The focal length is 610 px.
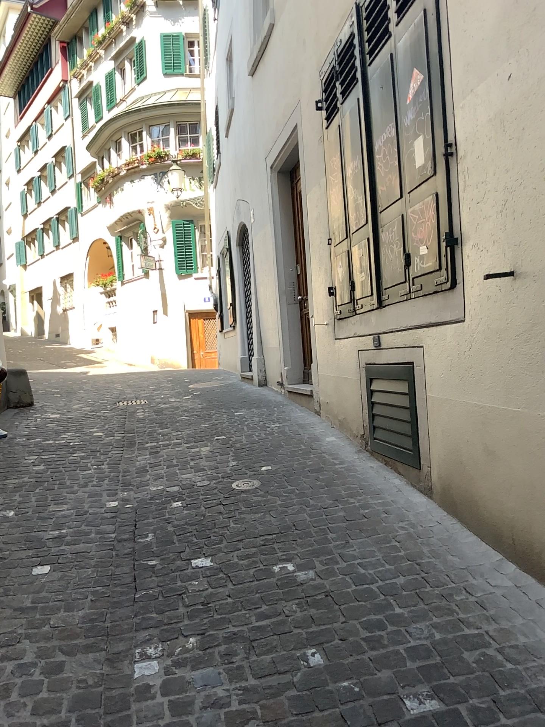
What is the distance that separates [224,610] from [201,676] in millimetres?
399

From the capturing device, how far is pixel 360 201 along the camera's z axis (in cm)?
417

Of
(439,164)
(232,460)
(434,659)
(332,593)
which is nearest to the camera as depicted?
(434,659)

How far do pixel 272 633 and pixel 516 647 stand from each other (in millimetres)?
861

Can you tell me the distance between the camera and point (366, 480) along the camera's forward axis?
12.7ft

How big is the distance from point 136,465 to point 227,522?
1.43 meters

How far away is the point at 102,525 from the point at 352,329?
2307mm

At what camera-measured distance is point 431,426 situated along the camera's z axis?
3361 mm

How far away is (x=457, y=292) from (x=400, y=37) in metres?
1.57

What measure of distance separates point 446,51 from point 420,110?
35 centimetres

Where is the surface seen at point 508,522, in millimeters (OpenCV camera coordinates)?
(1028, 706, 2654)

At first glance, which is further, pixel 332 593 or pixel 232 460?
pixel 232 460

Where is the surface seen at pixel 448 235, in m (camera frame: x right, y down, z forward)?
(0.86, -0.62, 2.97)

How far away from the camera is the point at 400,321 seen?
3.71m

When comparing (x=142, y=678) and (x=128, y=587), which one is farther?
(x=128, y=587)

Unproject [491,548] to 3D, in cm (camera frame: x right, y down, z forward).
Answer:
(101, 87, 281)

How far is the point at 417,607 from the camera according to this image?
7.73ft

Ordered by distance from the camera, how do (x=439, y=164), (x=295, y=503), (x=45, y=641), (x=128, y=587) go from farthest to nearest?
1. (x=295, y=503)
2. (x=439, y=164)
3. (x=128, y=587)
4. (x=45, y=641)

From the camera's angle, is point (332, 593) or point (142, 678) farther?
point (332, 593)

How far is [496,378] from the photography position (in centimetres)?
263

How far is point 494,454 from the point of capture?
2.72 meters

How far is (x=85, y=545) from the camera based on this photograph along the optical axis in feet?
10.3

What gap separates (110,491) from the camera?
3.99 meters
